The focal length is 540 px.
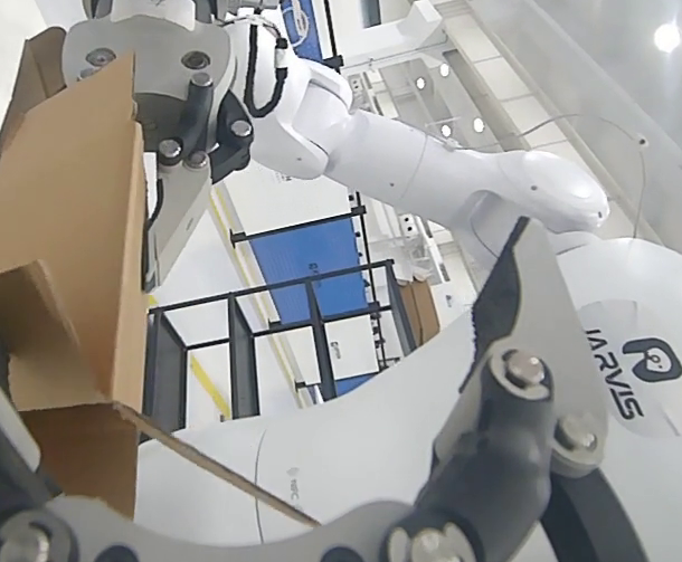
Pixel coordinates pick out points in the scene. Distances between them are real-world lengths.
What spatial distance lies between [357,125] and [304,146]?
6.6 centimetres

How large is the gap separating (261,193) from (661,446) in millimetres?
3766

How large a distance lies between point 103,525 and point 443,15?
690.5cm

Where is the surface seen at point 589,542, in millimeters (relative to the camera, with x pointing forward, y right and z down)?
(78, 31, 33)

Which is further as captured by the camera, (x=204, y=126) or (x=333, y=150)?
(x=333, y=150)

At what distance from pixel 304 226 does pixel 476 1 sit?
3.866 m

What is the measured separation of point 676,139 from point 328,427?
5188mm

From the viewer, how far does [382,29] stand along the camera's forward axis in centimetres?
610.3

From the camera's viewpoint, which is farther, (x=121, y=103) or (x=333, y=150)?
(x=333, y=150)

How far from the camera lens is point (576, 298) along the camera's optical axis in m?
0.447

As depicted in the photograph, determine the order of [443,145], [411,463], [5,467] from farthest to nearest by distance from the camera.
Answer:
1. [443,145]
2. [411,463]
3. [5,467]

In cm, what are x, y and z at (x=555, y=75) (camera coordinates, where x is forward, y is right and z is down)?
(553.0, 215.0, -205.5)

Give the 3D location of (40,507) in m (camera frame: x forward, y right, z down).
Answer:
(0.062, -0.035, 0.028)

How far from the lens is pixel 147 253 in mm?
167

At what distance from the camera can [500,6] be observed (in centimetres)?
578.7

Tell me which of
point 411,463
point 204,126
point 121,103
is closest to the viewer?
point 121,103

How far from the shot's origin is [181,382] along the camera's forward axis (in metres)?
2.267

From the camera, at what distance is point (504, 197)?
1.894 feet

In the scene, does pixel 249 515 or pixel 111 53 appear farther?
pixel 249 515

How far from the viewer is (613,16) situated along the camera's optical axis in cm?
476.2

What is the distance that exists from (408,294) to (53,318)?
210.5cm

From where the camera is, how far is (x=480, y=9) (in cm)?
603.0

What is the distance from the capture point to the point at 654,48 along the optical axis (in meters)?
4.555
